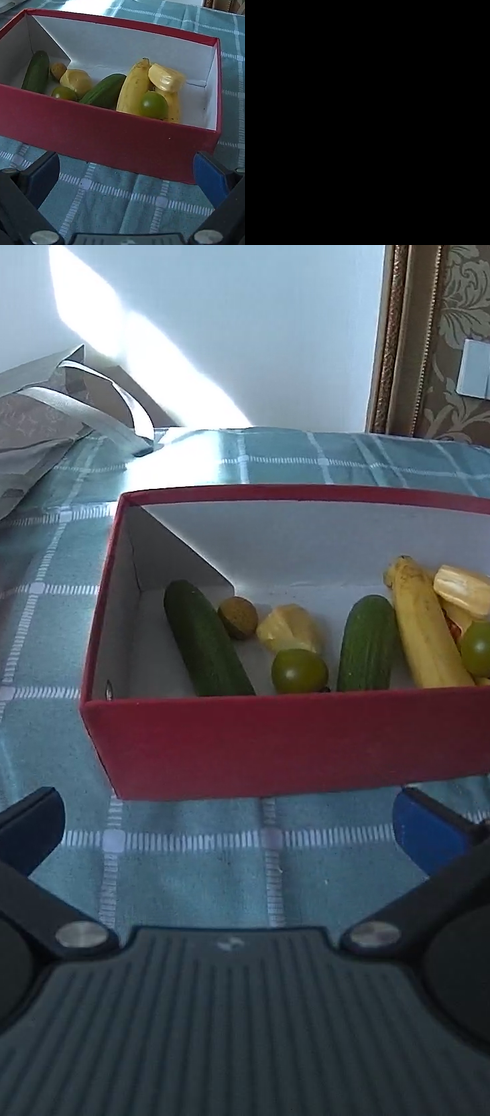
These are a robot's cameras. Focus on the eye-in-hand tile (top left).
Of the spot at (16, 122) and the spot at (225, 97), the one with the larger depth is the spot at (225, 97).
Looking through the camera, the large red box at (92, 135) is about 0.290 m away.
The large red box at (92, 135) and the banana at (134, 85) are 0.104 m apart.
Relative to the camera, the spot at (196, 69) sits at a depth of 0.404 m.
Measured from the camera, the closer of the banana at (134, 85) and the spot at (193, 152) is the spot at (193, 152).
